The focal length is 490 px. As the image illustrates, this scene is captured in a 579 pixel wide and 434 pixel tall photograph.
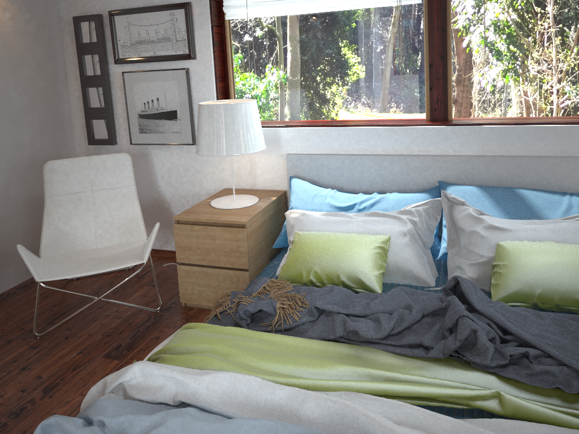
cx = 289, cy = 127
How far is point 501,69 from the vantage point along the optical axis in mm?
2708

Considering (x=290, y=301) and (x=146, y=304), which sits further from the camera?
(x=146, y=304)

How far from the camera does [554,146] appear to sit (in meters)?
2.55

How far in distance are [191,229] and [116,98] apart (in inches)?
51.1

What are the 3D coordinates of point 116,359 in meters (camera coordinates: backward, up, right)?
(-2.25, -1.06, -0.79)

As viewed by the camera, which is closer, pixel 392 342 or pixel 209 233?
pixel 392 342

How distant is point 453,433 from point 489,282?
0.90 meters

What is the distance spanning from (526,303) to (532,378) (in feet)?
1.87

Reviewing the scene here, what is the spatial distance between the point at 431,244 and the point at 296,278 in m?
0.69

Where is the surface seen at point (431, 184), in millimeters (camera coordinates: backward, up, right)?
(-2748, -317, 792)

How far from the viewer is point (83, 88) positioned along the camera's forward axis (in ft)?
11.3

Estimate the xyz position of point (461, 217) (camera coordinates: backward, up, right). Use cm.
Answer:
(-225, -41, 78)

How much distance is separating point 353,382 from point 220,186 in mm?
1975

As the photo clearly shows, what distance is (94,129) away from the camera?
349cm

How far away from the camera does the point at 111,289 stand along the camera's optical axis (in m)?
2.49

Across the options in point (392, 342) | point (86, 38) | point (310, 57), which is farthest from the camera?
point (86, 38)

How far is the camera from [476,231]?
216cm

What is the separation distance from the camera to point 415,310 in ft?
5.39

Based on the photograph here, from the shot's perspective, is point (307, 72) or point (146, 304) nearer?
point (146, 304)

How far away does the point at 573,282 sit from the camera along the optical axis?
1829 millimetres

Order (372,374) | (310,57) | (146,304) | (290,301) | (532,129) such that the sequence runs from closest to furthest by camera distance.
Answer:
(372,374) < (290,301) < (532,129) < (146,304) < (310,57)

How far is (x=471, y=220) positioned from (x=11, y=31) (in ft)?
9.53

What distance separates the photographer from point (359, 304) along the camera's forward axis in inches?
68.1
